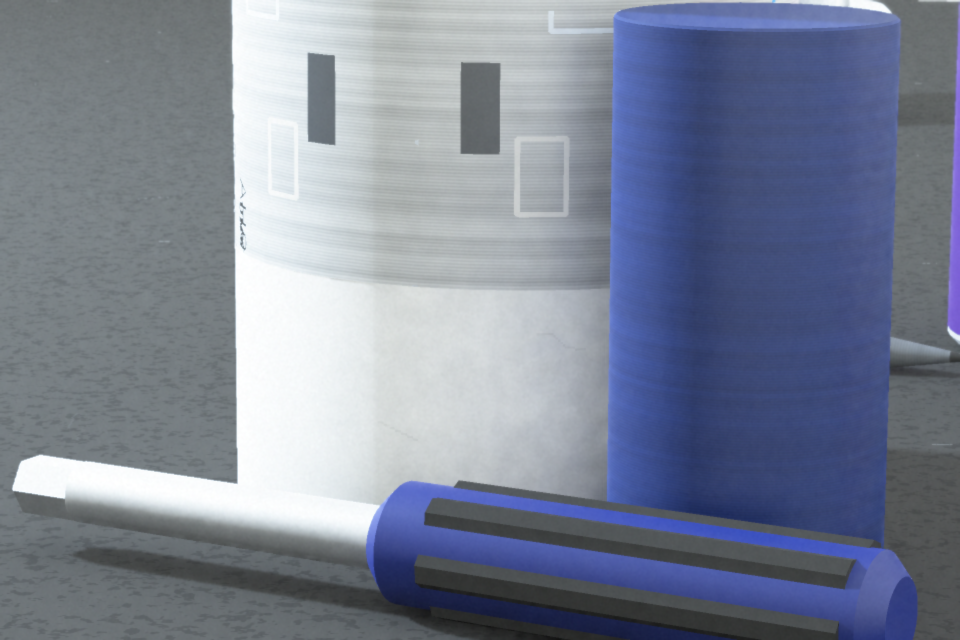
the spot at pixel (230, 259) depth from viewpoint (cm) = 69.1
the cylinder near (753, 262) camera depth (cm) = 40.1
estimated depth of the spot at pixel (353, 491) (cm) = 45.0
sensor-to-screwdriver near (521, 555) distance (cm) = 40.0
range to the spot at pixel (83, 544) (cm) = 45.1
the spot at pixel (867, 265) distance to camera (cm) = 40.8
